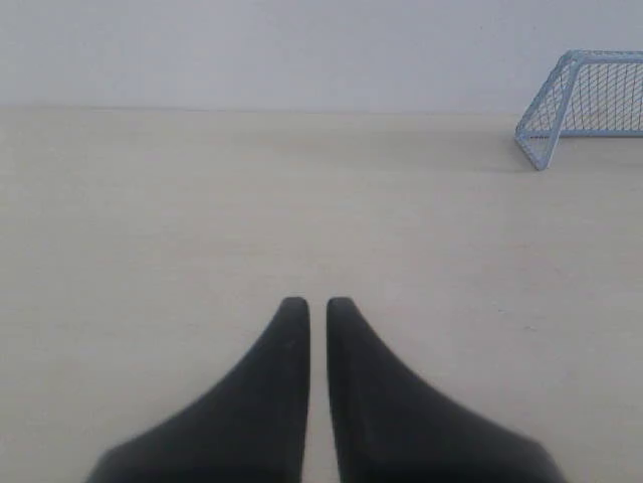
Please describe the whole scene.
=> A mostly bare, pale surface stretches back to a plain light wall. A small goal with a blue-grey frame and net stands near the back on the right, partly cut off by the edge of the photo. Two dark gripper fingers reach in from the bottom.
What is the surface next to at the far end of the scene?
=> The surface is next to a plain, light-coloured wall.
what is distance between pixel (570, 335) and pixel (603, 250)
(Unit: millimetres)
=> ~119 millimeters
For this image, determine the depth of pixel (47, 407). (Unit: millimetres)
=> I'd say 304 millimeters.
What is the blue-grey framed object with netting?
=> A small sports goal
Compare pixel (570, 335) with the goal at (588, 104): which one is closer to the camera?
=> Going with pixel (570, 335).
The goal at (588, 104) is how far from pixel (47, 407)? (Unit: millimetres)
=> It comes to 617 millimeters.
